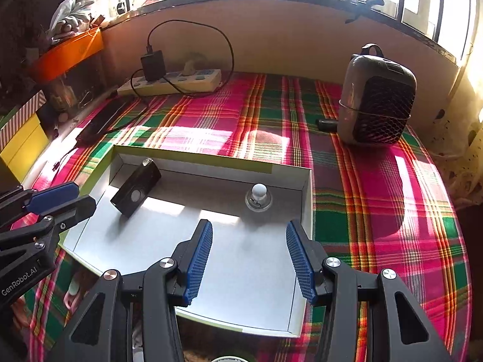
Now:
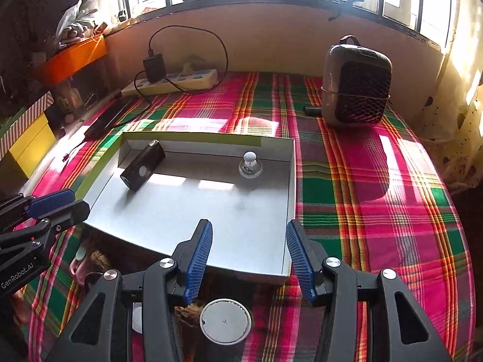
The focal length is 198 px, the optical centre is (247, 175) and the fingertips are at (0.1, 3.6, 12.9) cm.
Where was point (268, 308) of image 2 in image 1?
[273, 356]
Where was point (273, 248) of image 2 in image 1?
[281, 297]
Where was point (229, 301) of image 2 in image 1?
[236, 359]
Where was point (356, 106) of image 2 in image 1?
[377, 125]
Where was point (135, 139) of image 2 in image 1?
[127, 154]
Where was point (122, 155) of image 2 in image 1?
[113, 170]
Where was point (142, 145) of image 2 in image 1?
[135, 161]
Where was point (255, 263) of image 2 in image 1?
[260, 316]
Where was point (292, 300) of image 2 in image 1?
[298, 347]
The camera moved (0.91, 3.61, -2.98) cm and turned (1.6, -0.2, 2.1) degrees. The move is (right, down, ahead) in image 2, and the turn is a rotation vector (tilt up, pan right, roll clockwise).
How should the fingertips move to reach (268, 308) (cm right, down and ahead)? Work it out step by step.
Match in image 1: (273, 356)
Lens distortion: too large to triangulate
Depth ≈ 13.1 cm
Right of the camera ≈ 1.7 cm
Down from the camera ≈ 10.6 cm
Offset = (right, down, depth) − fingertips = (1.7, 10.6, 13.1) − (0.1, 3.6, 12.9) = (1.6, 7.0, 0.2) cm
Between the fingers? no
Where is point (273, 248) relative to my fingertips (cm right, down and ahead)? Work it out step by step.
Match in image 1: (281, 297)
Lens distortion: too large to triangulate
Depth ≈ 16.5 cm
Right of the camera ≈ 2.3 cm
Down from the camera ≈ 6.4 cm
Offset = (right, down, depth) − fingertips = (2.3, 6.4, 16.5) − (0.1, 3.6, 12.9) = (2.2, 2.8, 3.6) cm
Between the fingers? no
